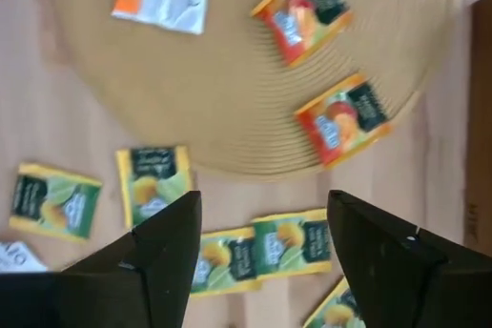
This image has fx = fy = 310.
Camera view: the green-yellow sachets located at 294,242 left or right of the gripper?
That's right.
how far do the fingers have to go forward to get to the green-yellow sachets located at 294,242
Around 0.161m forward.
